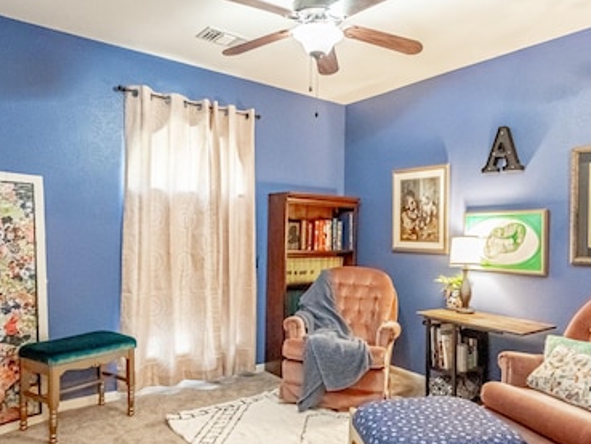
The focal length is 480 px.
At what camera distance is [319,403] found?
3274mm

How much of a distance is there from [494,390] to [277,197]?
2.46 meters

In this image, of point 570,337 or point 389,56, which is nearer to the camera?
point 570,337

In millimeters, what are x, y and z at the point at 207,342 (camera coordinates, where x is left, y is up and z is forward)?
(687, -963, 3891)

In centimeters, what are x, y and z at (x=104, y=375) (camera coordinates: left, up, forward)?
(131, -108, 348)

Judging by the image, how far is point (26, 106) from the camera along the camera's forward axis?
3310 millimetres

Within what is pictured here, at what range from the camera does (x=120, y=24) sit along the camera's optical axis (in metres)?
3.26

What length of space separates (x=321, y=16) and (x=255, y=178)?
212 cm

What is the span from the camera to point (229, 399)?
3528mm

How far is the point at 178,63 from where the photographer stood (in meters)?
3.90

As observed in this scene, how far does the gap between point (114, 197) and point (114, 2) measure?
4.31 feet

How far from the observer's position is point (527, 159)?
3196mm

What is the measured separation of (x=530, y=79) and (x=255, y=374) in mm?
3161

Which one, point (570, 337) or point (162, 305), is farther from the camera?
point (162, 305)

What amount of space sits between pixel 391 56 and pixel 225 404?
2.80m

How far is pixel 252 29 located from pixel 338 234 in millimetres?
2019

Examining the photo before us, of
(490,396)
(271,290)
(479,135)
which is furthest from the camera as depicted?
(271,290)

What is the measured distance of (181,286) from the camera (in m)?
3.79

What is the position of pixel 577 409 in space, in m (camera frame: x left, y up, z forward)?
(-1.27, -0.84, 2.00)

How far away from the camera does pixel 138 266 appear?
360 cm

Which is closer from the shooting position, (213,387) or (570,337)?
(570,337)

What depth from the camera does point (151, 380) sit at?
362 centimetres

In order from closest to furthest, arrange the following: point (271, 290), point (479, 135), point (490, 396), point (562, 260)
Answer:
1. point (490, 396)
2. point (562, 260)
3. point (479, 135)
4. point (271, 290)
